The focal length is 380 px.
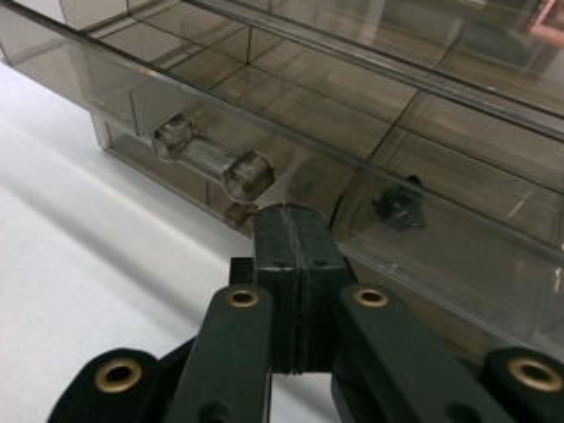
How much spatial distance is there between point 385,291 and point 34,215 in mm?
183

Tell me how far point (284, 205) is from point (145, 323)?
0.296 ft

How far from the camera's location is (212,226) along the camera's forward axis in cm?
19.5

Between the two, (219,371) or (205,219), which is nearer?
(219,371)

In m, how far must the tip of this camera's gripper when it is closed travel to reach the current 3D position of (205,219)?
0.094

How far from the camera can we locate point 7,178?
0.651ft

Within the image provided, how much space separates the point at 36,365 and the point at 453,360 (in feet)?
0.493

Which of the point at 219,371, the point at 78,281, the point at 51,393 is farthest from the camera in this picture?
the point at 78,281

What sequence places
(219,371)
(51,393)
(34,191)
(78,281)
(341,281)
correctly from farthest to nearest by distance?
1. (34,191)
2. (78,281)
3. (51,393)
4. (341,281)
5. (219,371)

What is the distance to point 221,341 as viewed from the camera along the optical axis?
0.059 meters

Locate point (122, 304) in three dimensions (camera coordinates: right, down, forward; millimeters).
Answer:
(-69, 40, 161)

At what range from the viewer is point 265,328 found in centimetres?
6.2

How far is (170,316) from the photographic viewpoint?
16.1cm

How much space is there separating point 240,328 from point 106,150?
0.628ft

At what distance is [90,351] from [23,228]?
0.078 meters

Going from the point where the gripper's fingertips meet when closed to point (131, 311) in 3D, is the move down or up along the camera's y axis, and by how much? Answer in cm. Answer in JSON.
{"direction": "down", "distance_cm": 3.6}

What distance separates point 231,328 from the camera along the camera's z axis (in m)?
0.062

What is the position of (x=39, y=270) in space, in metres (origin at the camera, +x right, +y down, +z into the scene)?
(-0.111, 0.027, 0.166)

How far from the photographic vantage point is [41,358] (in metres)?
0.142

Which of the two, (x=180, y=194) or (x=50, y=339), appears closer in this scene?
(x=50, y=339)

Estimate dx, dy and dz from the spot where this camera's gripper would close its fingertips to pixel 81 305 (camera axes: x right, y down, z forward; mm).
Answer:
(-86, 34, 45)

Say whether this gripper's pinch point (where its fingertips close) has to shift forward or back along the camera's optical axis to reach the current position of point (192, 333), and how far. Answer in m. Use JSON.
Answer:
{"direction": "forward", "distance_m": 0.044}

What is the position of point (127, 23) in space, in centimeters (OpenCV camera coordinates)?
(-8.0, -9.7, 19.1)

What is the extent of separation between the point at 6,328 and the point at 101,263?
0.147ft

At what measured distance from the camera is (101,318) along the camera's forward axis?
15.6 cm

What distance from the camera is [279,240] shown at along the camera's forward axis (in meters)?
0.088

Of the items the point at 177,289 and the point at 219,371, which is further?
the point at 177,289
